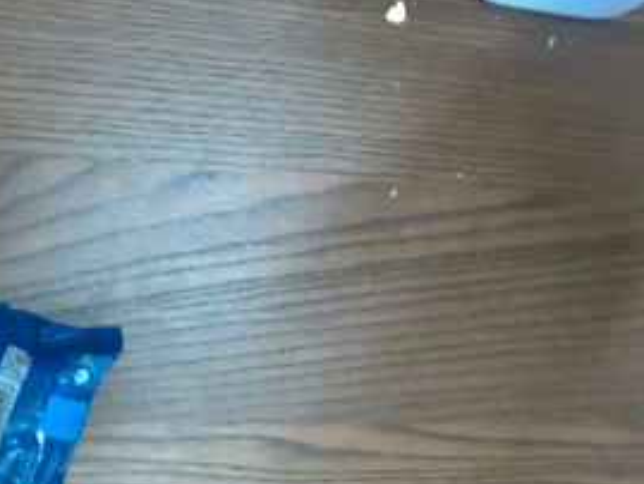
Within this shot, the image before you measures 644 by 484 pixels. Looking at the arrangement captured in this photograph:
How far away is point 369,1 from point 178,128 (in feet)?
0.385

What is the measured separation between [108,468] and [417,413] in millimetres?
156

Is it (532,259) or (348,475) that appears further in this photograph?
(532,259)

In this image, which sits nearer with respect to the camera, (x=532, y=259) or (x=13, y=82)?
(x=13, y=82)

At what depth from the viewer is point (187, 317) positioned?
0.356m

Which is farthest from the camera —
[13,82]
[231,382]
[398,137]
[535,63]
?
[535,63]

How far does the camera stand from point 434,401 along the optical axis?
0.399 m

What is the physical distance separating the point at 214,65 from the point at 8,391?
0.176m

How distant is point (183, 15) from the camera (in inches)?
14.35

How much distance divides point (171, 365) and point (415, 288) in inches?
5.08

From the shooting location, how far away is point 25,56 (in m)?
0.337

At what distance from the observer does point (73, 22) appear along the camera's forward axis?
34.5cm

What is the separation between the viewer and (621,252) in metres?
0.445

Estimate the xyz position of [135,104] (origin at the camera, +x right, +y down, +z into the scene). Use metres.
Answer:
(-0.086, -0.063, 0.353)

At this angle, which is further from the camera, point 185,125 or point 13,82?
point 185,125

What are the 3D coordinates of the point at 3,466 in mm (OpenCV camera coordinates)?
(-129, 90, 295)

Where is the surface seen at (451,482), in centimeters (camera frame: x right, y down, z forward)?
(6.5, 12.3, 40.0)

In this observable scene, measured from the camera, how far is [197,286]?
35.8 centimetres

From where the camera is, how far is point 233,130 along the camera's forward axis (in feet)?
1.213

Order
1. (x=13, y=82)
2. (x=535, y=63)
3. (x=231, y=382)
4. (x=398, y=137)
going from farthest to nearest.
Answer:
1. (x=535, y=63)
2. (x=398, y=137)
3. (x=231, y=382)
4. (x=13, y=82)

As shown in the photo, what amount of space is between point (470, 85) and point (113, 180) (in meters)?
0.190

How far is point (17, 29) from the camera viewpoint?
0.336m

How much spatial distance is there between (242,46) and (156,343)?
14.6 centimetres
